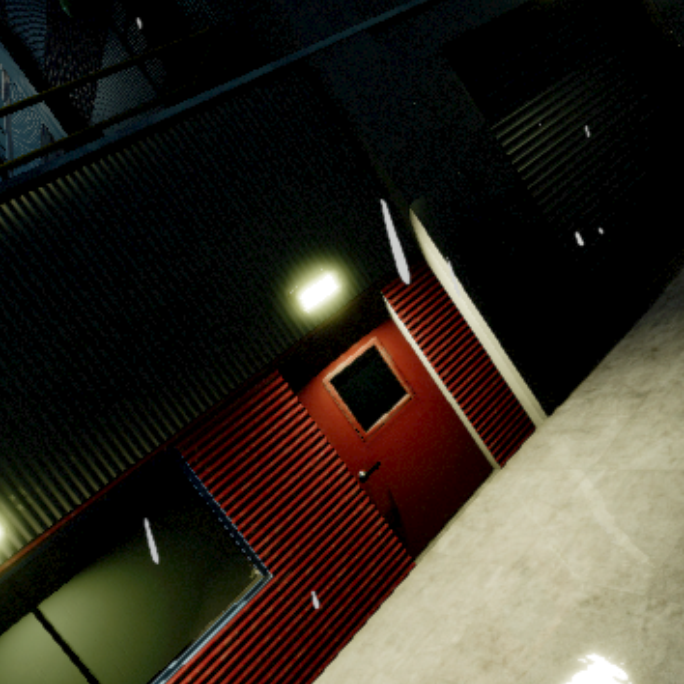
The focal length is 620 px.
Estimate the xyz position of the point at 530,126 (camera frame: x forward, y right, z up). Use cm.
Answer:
(872, 271, 308)

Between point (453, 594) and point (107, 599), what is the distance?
2889mm

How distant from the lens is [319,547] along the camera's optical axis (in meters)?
5.91

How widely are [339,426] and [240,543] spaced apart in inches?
58.3

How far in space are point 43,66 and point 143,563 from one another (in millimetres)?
11329

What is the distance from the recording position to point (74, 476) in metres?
5.10

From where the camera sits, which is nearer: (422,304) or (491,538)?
(491,538)

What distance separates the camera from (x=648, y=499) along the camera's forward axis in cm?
483

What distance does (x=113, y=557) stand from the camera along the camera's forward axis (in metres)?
5.24

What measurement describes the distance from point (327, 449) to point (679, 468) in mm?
3096

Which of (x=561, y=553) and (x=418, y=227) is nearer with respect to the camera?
(x=561, y=553)

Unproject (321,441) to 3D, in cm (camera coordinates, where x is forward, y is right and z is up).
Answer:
(611, -19, -98)

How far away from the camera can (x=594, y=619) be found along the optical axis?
13.5 feet

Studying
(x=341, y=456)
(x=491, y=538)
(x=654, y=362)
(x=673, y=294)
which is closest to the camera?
(x=491, y=538)

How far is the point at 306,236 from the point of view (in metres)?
6.43

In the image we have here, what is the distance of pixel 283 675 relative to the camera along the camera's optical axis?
5.56 meters

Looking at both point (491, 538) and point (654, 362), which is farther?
point (654, 362)

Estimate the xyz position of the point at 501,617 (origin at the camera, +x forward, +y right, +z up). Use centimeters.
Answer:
(471, 122, -209)

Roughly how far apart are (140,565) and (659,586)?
158 inches

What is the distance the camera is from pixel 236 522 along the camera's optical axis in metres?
5.61

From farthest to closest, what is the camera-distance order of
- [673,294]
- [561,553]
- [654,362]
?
[673,294] → [654,362] → [561,553]

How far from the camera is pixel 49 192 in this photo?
539 centimetres

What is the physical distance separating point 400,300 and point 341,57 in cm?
277
